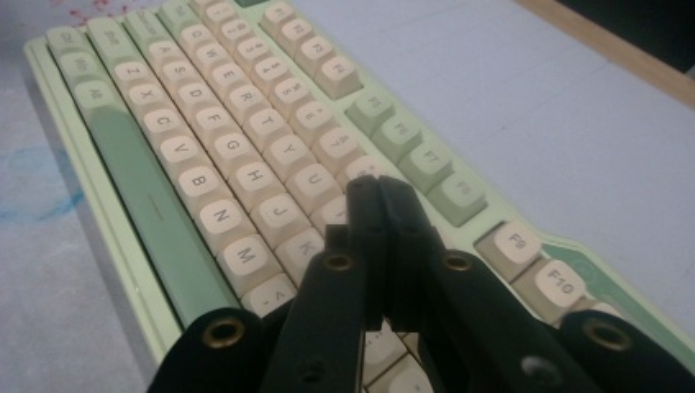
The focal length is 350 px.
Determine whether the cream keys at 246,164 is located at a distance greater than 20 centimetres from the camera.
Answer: no
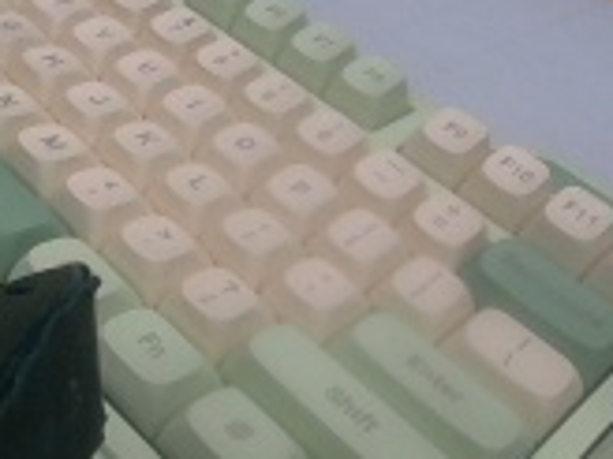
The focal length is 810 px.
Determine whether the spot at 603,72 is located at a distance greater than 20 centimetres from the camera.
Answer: yes
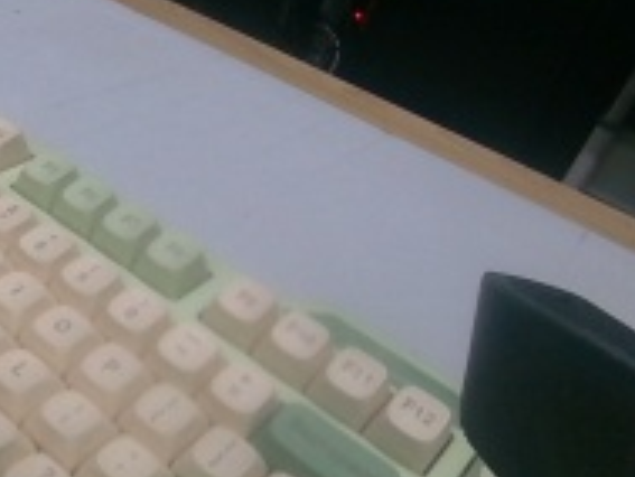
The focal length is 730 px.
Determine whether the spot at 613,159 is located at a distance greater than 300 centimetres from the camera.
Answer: no
